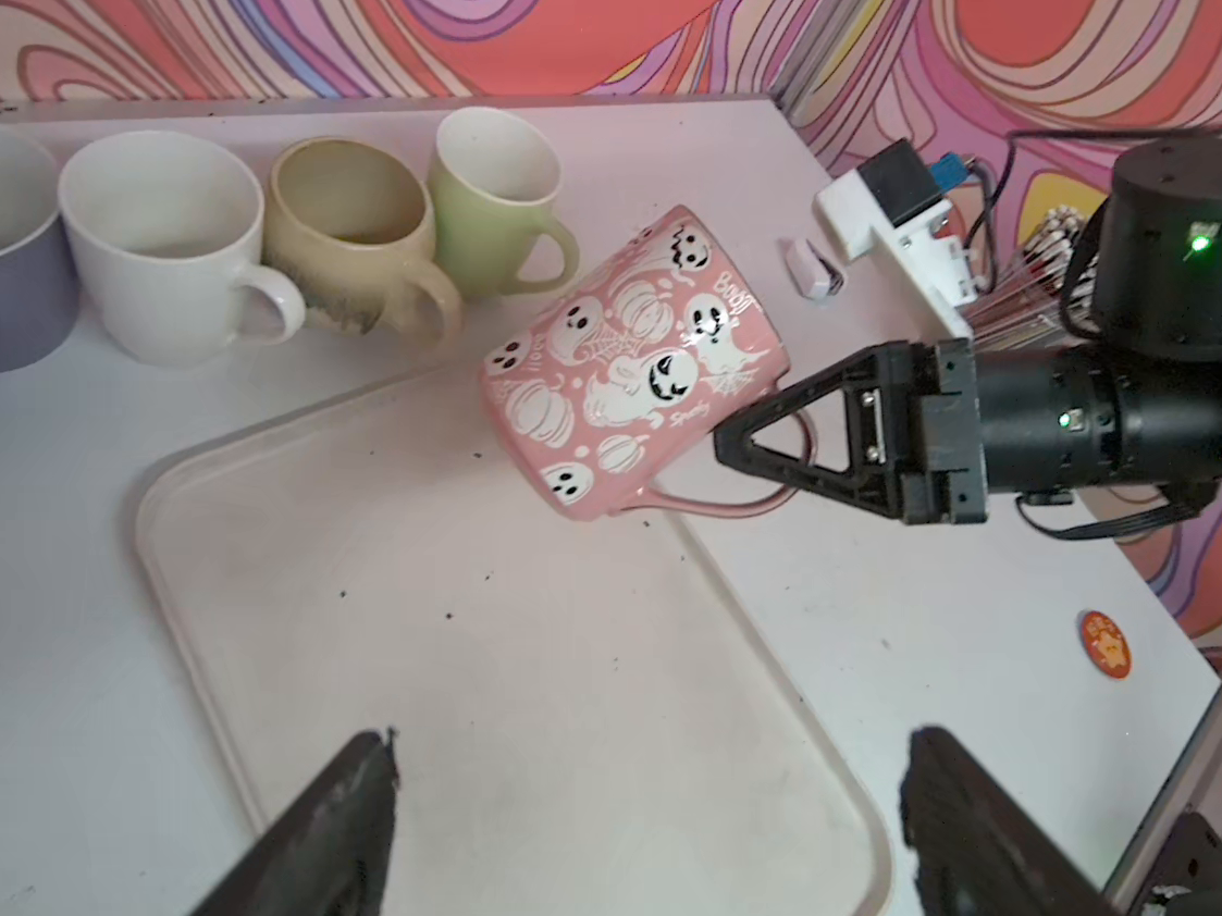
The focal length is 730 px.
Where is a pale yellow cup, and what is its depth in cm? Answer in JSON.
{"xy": [350, 211], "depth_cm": 45.6}
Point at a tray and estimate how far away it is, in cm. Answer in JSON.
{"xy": [640, 858], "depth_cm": 36.7}
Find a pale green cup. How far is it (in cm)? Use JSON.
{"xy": [481, 201], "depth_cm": 43.7}
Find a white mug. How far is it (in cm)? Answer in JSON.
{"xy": [161, 197], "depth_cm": 37.3}
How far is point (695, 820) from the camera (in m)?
0.388
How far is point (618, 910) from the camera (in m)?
0.351
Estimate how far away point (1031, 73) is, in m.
0.710
